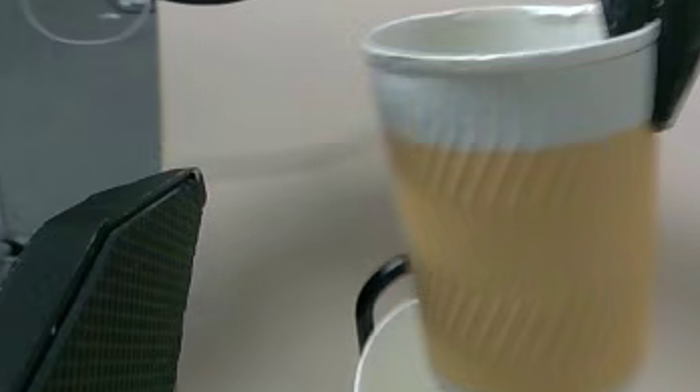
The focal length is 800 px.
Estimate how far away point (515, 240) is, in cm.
17.9
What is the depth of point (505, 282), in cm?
18.5
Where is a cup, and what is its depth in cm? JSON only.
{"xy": [515, 109], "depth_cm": 16.5}
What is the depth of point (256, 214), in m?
0.407
